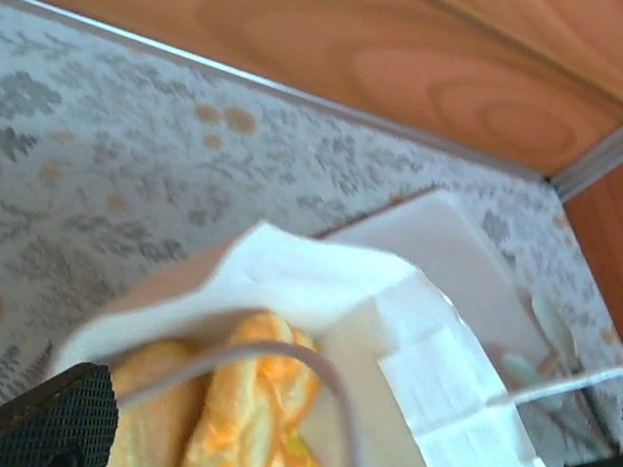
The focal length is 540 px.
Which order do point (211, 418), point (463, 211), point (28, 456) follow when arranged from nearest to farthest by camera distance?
1. point (28, 456)
2. point (211, 418)
3. point (463, 211)

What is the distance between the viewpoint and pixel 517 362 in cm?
63.1

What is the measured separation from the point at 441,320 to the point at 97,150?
0.385m

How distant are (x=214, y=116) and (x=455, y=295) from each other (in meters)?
0.351

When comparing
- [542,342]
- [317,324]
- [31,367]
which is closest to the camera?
[317,324]

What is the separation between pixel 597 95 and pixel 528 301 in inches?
14.04

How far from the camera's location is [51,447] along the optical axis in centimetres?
8.3

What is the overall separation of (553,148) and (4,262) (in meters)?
0.830

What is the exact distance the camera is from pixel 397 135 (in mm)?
772

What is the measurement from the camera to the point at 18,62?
51.2 cm

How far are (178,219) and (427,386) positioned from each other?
1.076 feet

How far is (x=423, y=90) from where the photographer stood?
29.95 inches

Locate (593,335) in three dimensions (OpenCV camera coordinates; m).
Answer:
(0.409, 0.149, 0.754)

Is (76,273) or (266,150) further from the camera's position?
(266,150)

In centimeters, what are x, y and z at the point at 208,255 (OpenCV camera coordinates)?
(-3.7, 0.8, 20.1)

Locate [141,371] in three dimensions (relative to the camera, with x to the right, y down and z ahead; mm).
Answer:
(-82, 67, 274)

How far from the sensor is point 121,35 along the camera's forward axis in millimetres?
599

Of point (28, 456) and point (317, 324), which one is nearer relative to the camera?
point (28, 456)

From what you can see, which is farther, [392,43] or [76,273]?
[392,43]

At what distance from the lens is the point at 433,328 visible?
24.2cm

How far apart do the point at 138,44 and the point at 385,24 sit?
0.967ft

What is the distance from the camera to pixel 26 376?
38.7cm

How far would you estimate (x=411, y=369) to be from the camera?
25.2 cm
